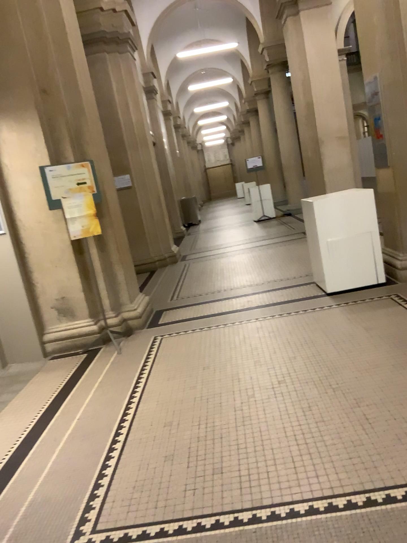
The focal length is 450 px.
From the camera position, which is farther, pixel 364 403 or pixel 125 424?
pixel 125 424

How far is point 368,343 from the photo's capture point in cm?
335

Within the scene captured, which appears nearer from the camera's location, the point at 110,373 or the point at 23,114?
the point at 110,373

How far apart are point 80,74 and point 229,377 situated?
3318 mm

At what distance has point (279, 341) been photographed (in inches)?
147

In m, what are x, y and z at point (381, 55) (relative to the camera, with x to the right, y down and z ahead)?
(1.74, -2.11, 4.47)

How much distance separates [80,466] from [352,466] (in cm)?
144

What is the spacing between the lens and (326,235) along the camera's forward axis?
462 centimetres

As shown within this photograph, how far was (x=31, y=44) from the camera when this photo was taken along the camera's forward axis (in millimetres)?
4270

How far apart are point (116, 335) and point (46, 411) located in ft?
5.04

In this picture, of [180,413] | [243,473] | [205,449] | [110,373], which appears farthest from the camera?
[110,373]

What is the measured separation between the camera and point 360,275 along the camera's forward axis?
15.4 ft

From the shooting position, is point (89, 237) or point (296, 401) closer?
point (296, 401)

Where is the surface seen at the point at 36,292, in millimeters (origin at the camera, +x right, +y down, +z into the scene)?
(-1679, 228, 4535)

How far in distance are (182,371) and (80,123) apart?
271cm

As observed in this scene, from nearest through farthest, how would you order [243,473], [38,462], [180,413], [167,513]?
1. [167,513]
2. [243,473]
3. [38,462]
4. [180,413]

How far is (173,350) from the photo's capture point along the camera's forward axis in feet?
13.2

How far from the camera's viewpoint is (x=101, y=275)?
15.8 feet

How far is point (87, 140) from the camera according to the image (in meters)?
4.61

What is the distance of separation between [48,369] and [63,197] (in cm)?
161

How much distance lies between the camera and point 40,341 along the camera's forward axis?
4.56 metres

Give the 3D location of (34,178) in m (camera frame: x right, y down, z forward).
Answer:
(-1.64, -0.88, 4.38)

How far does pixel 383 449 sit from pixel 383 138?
11.2 feet
